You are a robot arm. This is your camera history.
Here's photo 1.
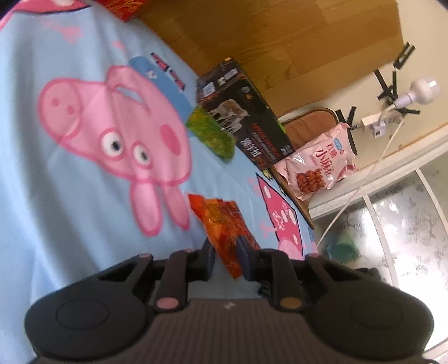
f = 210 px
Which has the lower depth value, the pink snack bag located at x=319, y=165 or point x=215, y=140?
point x=215, y=140
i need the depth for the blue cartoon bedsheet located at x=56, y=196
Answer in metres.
0.081
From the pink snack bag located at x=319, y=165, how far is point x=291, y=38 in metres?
0.327
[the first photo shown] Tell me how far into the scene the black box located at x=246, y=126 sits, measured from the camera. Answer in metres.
0.327
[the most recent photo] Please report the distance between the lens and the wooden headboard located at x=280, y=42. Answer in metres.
0.342
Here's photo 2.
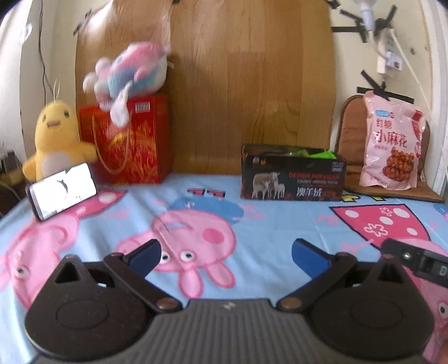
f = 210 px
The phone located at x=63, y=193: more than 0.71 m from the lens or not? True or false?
false
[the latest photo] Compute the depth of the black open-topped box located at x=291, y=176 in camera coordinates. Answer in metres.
0.352
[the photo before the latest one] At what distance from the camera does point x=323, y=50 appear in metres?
0.344
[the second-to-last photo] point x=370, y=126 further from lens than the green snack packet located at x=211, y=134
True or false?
true
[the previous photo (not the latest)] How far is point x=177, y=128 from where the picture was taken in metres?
0.213
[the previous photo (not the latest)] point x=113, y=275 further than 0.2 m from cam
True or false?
false
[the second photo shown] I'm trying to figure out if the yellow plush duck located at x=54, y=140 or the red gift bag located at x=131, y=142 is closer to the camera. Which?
yellow plush duck
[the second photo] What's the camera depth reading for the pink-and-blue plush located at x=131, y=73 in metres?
0.322
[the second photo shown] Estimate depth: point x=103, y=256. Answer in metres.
0.215
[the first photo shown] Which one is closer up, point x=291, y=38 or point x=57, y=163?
point x=57, y=163
